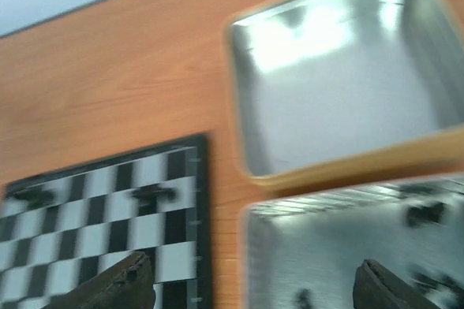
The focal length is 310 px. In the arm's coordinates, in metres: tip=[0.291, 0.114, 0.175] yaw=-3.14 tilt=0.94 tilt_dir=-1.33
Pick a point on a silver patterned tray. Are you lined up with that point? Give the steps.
Silver patterned tray: at (437, 225)
Spot straight below the gripper: (323, 289)
Offset right in the picture ≈ 0.089 m
Offset up in the picture ≈ 0.043 m
Picture right, in the arm's axes = (cos(yaw), sin(yaw)) = (cos(-3.14), sin(-3.14)) = (-1.000, -0.002)
Picture up, in the arm's axes = (-sin(yaw), cos(yaw)) = (0.002, -1.000)
Move = offset right × picture right + offset up × picture up = 0.089 × (-1.000, -0.002) + 0.043 × (0.002, -1.000) = (-0.089, -0.043) m
Goal = tip + move = (0.291, 0.114) + (-0.089, -0.043) = (0.202, 0.071) m
Length of the move = √((-0.089)² + (-0.043)²) = 0.099 m
Lined up (within 0.02 m)? 0.099 ≥ 0.02, so no
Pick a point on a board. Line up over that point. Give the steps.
Board: at (57, 244)
Spot straight below the gripper: (323, 289)
Offset right in the picture ≈ -0.268 m
Offset up in the picture ≈ 0.045 m
Picture right, in the arm's axes = (cos(yaw), sin(yaw)) = (cos(-3.14), sin(-3.14)) = (-1.000, -0.002)
Picture up, in the arm's axes = (-sin(yaw), cos(yaw)) = (0.002, -1.000)
Move = offset right × picture right + offset up × picture up = -0.268 × (-1.000, -0.002) + 0.045 × (0.002, -1.000) = (0.268, -0.044) m
Goal = tip + move = (0.291, 0.114) + (0.268, -0.044) = (0.559, 0.070) m
Length of the move = √(0.268² + (-0.044)²) = 0.272 m
Lined up before moving (within 0.02 m)? 0.272 ≥ 0.02, so no
